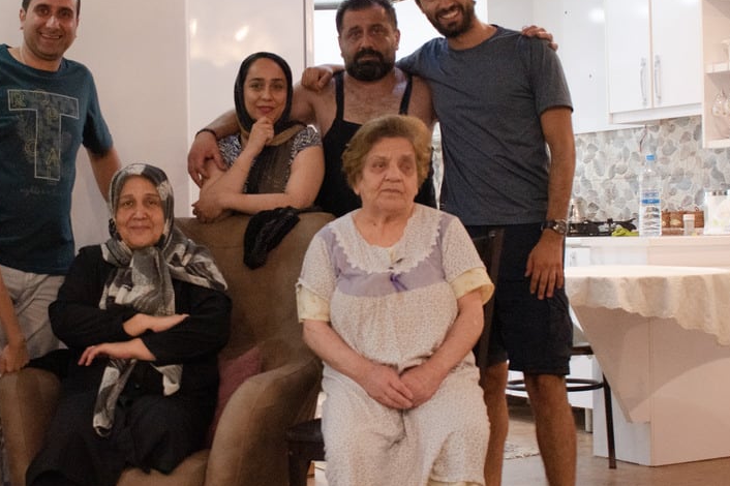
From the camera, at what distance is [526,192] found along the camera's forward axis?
3.36 meters

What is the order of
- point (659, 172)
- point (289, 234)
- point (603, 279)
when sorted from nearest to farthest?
point (289, 234), point (603, 279), point (659, 172)

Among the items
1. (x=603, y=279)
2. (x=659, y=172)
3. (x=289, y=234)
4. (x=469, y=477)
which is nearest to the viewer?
(x=469, y=477)

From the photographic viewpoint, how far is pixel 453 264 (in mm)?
2861

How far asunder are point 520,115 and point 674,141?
3.16 metres

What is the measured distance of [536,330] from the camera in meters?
3.30

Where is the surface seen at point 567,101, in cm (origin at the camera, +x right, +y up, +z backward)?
(57, 40, -332)

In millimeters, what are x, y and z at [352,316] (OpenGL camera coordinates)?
(-32, -180, -2820)

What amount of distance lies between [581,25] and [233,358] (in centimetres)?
398

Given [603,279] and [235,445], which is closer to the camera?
[235,445]

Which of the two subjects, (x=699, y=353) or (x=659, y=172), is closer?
(x=699, y=353)

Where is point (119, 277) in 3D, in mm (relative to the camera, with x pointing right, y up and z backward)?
(-667, -95, -3091)

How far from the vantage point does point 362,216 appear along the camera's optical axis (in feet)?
9.64

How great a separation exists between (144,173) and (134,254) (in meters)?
0.22

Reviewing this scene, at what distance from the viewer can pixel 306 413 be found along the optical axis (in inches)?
120

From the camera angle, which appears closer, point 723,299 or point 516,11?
point 723,299

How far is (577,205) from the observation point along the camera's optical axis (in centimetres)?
685

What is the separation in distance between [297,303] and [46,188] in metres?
0.92

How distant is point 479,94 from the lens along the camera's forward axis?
3.38 m

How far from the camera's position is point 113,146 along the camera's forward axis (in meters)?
3.80

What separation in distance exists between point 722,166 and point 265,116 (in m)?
3.32

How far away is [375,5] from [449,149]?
18.8 inches

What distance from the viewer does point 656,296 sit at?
15.1 feet
